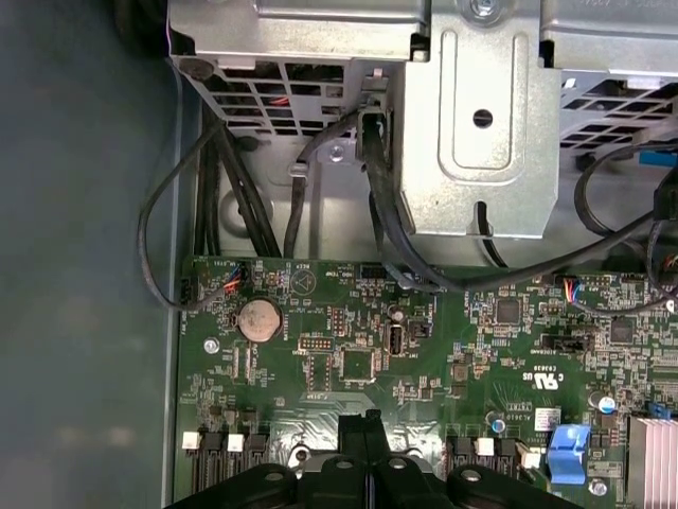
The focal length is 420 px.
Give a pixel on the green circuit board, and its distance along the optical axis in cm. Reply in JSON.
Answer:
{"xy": [350, 319], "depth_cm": 20.8}

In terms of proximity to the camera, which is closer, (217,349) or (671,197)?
(671,197)

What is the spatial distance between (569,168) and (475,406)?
136 millimetres

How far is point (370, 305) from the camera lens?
0.21 m

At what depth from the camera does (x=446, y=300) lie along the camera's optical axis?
0.21 m

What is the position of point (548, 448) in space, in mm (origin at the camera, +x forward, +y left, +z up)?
(207, -105, -94)

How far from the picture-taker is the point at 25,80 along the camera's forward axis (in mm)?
106

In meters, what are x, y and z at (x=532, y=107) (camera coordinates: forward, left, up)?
(0.127, -0.059, 0.046)

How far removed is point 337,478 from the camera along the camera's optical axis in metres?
0.10

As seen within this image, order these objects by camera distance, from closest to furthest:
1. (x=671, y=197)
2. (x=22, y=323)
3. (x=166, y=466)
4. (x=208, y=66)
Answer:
1. (x=22, y=323)
2. (x=208, y=66)
3. (x=671, y=197)
4. (x=166, y=466)

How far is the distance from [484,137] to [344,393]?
13.8cm

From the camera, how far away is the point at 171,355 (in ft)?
0.66

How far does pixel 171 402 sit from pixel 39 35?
0.16m

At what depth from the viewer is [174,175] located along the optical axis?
0.18 metres

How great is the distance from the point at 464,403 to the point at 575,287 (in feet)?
0.25

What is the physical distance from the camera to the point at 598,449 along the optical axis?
0.21 m

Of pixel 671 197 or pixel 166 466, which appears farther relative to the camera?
pixel 166 466

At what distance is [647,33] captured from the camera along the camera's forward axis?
0.13 m
